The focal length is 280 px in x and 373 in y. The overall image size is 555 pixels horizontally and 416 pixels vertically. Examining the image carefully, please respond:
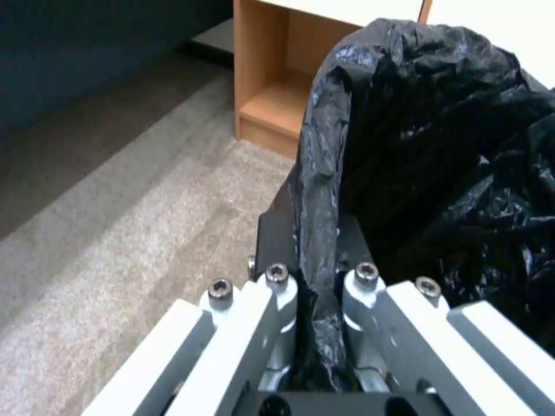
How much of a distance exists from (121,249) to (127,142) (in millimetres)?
299

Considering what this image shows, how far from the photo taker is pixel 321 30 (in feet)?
2.779

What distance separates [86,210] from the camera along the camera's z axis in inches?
22.74

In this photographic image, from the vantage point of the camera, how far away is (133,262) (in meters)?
0.505

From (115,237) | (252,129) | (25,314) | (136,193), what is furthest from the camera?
(252,129)

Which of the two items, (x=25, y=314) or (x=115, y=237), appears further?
(x=115, y=237)

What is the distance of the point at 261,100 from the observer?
0.783 metres

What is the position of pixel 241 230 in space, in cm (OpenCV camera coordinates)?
(-7.0, 3.5, 57.8)

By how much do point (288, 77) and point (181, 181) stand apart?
1.421 ft

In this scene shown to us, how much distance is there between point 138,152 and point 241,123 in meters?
0.268

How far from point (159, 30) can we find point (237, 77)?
18.8 centimetres

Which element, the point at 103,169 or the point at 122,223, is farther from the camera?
the point at 103,169

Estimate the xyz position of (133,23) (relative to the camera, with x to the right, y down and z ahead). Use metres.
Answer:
(-0.267, -0.258, 0.524)

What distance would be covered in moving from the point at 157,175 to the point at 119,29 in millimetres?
243

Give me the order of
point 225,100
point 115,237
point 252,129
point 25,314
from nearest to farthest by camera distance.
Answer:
point 25,314
point 115,237
point 252,129
point 225,100

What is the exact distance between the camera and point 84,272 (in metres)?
0.486

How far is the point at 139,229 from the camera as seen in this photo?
0.555 m

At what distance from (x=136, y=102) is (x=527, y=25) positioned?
0.931 meters

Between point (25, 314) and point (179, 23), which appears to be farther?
point (179, 23)

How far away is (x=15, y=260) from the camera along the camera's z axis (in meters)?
0.492

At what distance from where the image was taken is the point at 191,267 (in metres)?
0.508

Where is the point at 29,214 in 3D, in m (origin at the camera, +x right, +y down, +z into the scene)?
(-0.491, 0.010, 0.560)

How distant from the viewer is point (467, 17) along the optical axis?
18.70 inches
